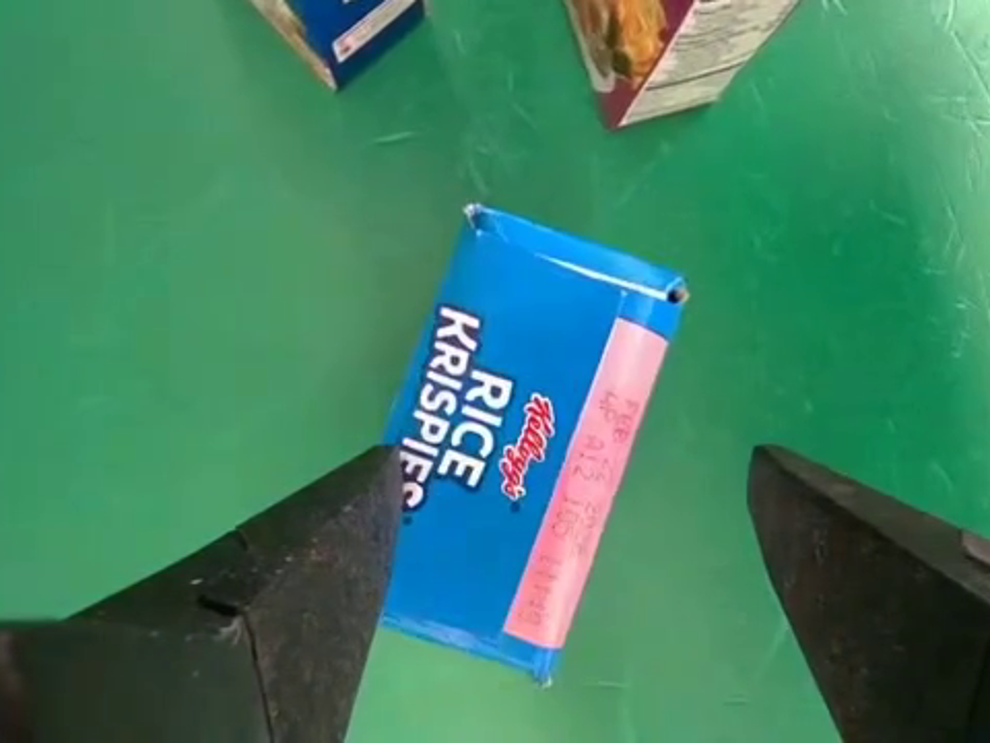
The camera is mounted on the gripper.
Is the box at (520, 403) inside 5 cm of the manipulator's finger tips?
yes
